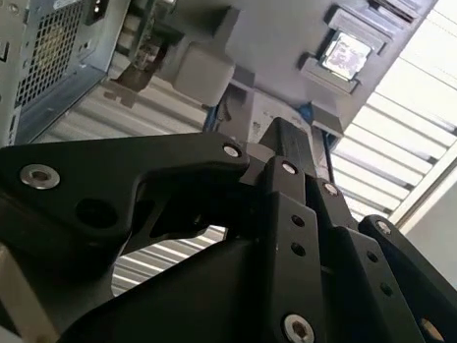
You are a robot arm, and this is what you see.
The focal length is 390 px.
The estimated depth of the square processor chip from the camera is 34 cm.
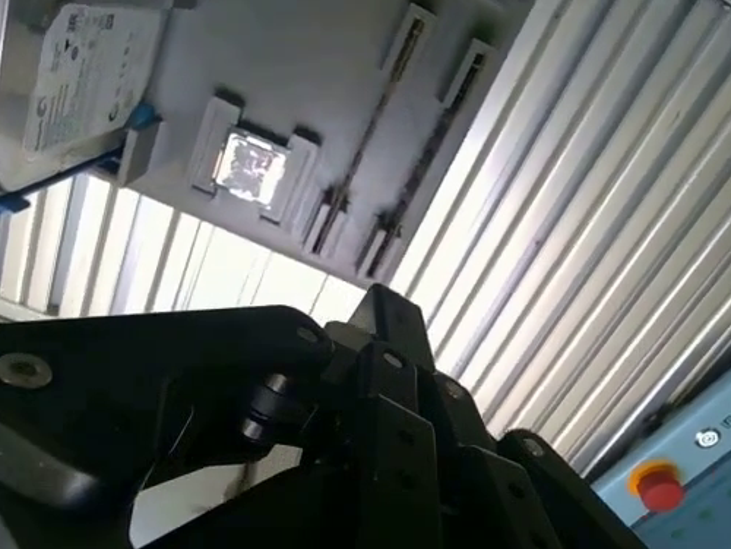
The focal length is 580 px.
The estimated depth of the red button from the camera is 41 cm.
